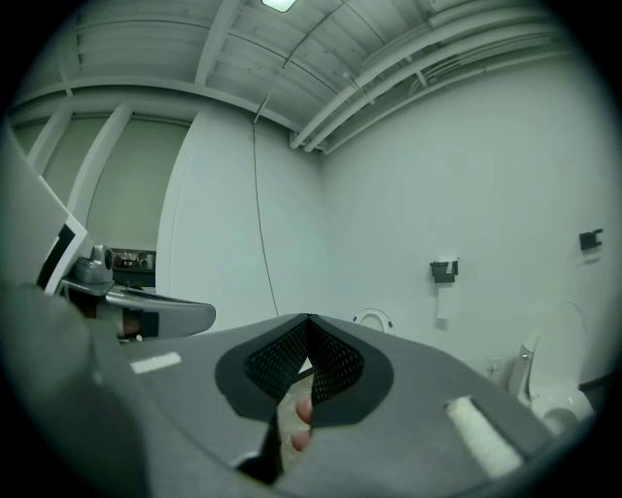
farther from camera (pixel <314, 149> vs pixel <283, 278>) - pixel <314, 149>
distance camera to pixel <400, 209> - 1.0 m
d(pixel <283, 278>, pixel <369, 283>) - 0.8 m
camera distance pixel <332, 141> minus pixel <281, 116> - 0.4 m
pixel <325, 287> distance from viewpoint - 1.5 m
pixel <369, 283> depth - 1.2 m
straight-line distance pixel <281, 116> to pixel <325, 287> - 1.8 m
